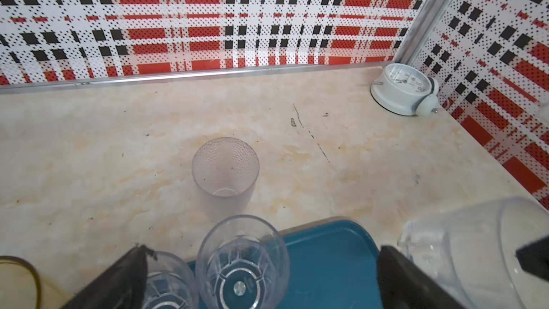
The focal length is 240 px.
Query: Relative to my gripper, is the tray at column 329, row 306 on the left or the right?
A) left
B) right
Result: B
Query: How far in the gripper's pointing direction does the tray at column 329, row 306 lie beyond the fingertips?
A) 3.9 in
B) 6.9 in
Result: A
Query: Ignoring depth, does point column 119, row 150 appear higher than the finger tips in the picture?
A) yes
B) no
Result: A
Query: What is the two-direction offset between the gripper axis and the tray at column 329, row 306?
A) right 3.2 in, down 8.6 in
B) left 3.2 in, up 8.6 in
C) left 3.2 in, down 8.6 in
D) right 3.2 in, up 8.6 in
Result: A
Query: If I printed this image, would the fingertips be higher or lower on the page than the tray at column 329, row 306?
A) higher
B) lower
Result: A
